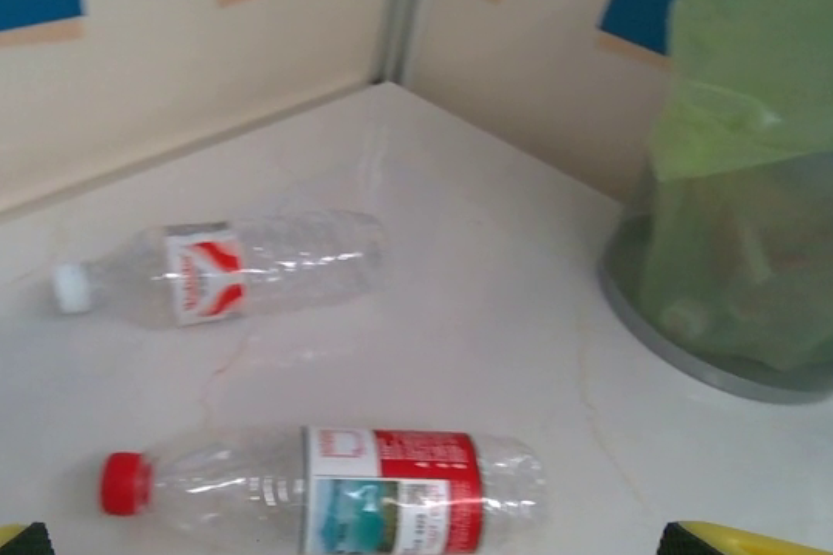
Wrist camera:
width (the white-labelled bottle @ (258, 490)) - 0.062 m
object length the white-labelled bottle @ (258, 490) - 0.224 m
the white-labelled bottle @ (258, 490) distance from lens - 0.306 m
